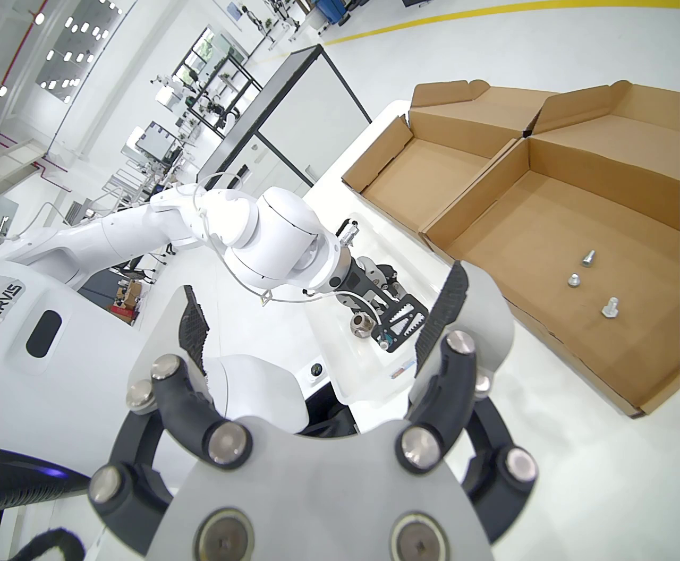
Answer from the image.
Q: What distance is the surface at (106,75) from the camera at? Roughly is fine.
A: 4.5 meters
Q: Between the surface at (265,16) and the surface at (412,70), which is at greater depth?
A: the surface at (265,16)
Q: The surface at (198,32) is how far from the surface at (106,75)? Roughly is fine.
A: 1.9 meters
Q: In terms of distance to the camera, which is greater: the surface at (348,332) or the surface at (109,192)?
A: the surface at (109,192)
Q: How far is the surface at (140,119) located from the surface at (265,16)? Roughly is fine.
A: 3.2 meters
